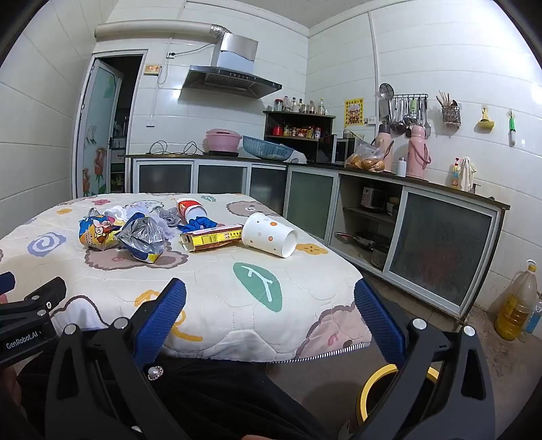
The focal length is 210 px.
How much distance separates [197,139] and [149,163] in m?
0.77

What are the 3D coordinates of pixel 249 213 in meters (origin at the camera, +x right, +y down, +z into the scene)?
(-0.068, -0.021, 0.654)

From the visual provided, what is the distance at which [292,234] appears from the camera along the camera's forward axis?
1.189 ft

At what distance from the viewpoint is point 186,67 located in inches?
63.85

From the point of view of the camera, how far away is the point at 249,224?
1.213 feet

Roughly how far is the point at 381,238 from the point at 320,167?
762 mm

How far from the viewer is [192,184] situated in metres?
1.53

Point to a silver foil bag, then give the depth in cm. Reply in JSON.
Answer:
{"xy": [146, 239], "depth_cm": 27.9}

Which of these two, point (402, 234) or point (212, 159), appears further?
point (212, 159)

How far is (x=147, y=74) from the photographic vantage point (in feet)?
4.74

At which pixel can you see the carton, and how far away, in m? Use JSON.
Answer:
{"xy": [213, 240], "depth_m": 0.350}

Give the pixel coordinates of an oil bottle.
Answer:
(517, 305)

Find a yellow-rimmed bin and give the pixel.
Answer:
[376,386]

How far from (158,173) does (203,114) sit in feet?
3.05

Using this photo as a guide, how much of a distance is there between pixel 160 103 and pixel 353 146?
1.89m

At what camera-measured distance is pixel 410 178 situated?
0.94 meters

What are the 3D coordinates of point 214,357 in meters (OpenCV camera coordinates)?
(-0.067, 0.163, 0.202)

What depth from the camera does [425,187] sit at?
86.6 cm

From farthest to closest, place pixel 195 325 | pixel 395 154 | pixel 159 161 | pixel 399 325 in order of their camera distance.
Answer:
pixel 395 154 → pixel 159 161 → pixel 195 325 → pixel 399 325

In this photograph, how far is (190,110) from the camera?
1.82 metres

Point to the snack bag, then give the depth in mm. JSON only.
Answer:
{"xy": [98, 235], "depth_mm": 261}

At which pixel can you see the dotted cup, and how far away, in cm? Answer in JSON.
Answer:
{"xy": [269, 239], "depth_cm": 34.9}

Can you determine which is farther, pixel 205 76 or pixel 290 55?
pixel 290 55
